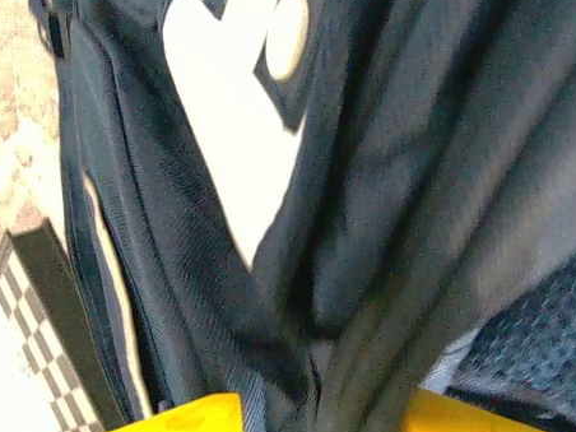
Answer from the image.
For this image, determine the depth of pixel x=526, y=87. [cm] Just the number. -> 5.8
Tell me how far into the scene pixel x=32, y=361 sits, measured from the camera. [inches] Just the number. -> 24.5
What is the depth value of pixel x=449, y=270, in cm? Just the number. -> 6.6
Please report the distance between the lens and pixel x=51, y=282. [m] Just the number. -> 0.526
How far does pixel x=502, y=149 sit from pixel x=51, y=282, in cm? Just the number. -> 54.5
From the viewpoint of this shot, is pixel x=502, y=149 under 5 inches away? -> Yes
